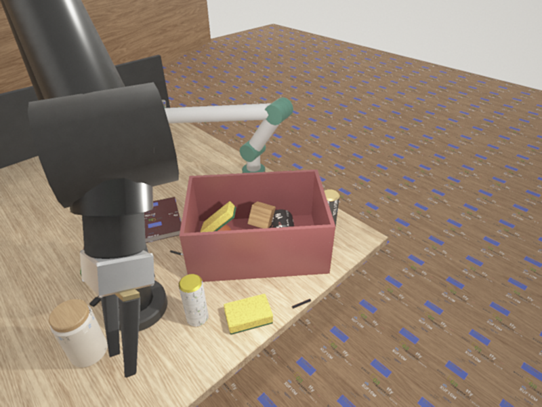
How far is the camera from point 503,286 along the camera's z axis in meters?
2.033

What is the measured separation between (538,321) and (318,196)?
4.989 feet

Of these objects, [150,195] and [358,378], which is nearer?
[150,195]

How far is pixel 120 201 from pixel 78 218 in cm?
98.0

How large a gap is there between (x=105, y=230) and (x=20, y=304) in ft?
2.572

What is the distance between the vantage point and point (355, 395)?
1.592 m

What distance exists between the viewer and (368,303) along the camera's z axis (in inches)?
76.98

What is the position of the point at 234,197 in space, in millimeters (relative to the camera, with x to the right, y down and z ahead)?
(-111, -18, 1170)

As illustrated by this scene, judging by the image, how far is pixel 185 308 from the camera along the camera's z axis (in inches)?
34.61

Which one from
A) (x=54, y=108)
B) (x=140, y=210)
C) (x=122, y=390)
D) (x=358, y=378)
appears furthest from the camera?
(x=358, y=378)

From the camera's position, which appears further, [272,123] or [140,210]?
[272,123]

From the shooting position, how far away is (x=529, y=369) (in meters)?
1.672

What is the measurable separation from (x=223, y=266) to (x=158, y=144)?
65.6cm

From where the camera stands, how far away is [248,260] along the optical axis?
0.984m

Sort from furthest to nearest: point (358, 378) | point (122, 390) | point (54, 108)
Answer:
point (358, 378), point (122, 390), point (54, 108)

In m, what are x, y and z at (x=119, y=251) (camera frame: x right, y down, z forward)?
(-0.156, 0.049, 0.394)

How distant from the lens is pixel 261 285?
3.315 feet

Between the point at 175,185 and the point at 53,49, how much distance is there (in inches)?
39.07

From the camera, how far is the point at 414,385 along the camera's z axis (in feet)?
5.316

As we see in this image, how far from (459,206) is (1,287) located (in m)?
2.534

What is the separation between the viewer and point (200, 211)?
1.192 metres

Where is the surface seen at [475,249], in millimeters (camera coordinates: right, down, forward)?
(1206, 270, 2253)
